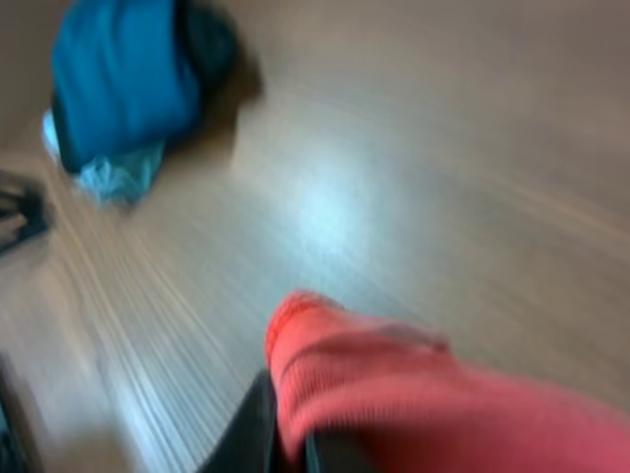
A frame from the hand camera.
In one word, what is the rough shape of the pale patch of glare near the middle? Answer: Oval
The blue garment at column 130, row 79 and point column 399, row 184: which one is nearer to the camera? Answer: point column 399, row 184
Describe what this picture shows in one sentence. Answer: A blurry view of a brown wood-grain surface with red fabric at the bottom, a blue bundle at the upper left and dark objects along the left edge.
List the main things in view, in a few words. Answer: Red fabric, blue bundle, crinkled light teal item, dark objects, wood-grain surface
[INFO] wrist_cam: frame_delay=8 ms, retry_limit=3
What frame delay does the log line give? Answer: 8 ms
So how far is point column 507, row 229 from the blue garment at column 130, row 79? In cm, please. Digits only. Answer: 42.4
